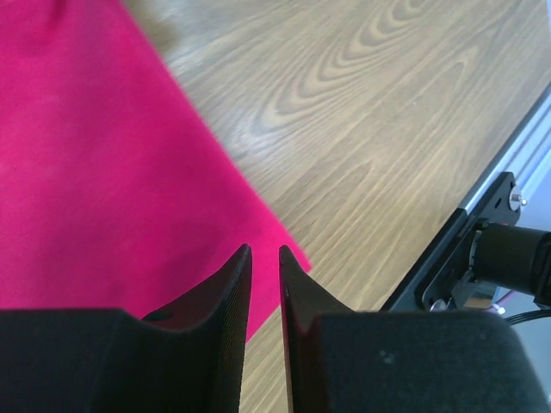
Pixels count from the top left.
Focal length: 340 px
A string stretched from the surface at [523, 396] to the surface at [263, 223] would measure 17.6cm.
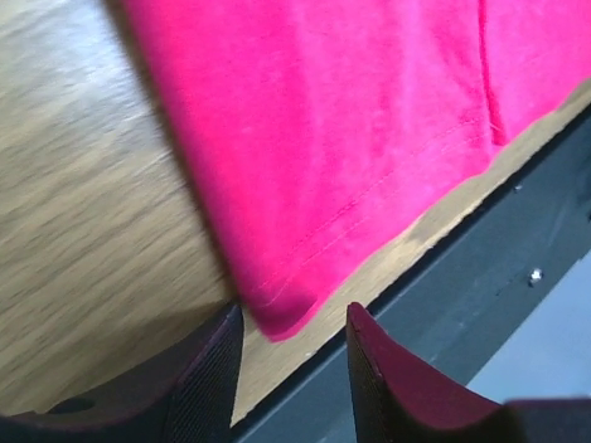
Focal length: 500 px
A string stretched from the surface at [434, 79] to the surface at [589, 349] would measure 46.7cm.
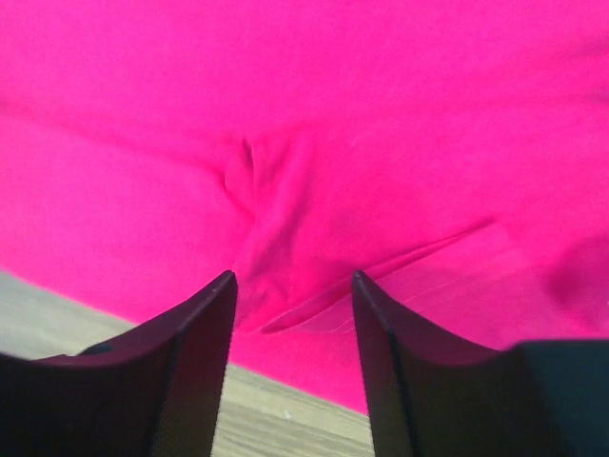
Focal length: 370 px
A string stretched from the surface at [194, 171] to the surface at [211, 90] would measure 4.7cm.
